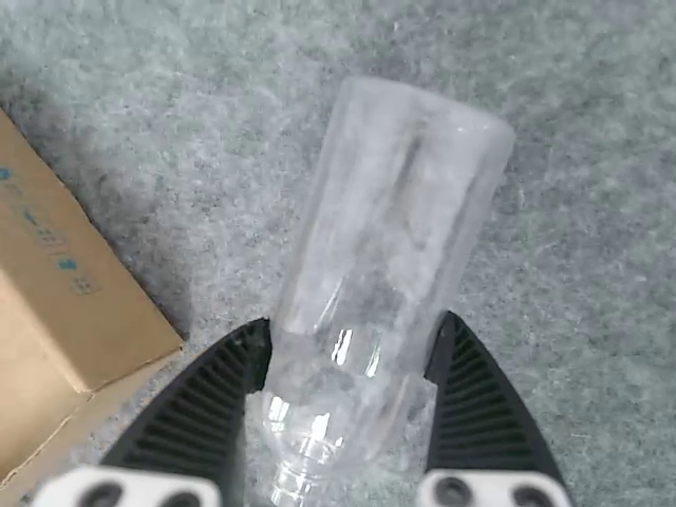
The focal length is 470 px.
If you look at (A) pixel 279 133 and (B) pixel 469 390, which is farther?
(A) pixel 279 133

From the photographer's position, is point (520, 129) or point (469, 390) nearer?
point (469, 390)

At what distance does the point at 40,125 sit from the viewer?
0.696 feet

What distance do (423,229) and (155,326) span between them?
12.3 cm

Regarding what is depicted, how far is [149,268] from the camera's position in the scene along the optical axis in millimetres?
204

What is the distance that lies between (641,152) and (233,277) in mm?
153

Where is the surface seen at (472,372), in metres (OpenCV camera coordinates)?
(0.029, 0.027, 0.109)

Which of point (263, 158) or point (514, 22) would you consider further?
point (263, 158)

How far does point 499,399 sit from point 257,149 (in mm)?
132

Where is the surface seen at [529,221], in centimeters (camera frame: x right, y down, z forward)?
(6.3, -1.1, 16.5)

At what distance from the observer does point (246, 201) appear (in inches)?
7.51

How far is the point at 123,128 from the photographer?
20.2 cm

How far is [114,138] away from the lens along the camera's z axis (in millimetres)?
203

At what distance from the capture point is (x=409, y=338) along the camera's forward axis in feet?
0.447

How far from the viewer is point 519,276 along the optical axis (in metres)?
0.167

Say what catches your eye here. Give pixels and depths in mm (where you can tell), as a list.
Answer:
- box [63,284]: 173 mm
- clear bottle [401,210]

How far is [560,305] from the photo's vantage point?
0.165 m

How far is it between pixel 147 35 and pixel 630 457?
0.242m
